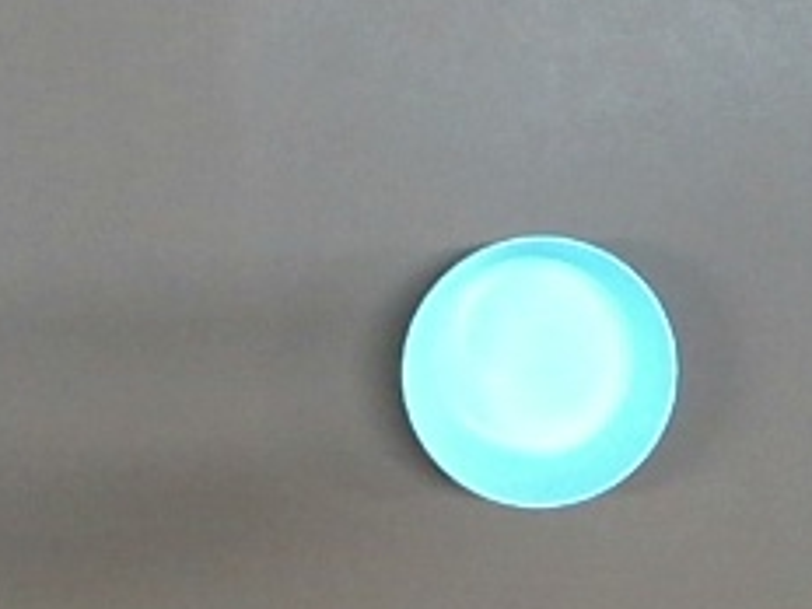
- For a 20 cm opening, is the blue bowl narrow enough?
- yes
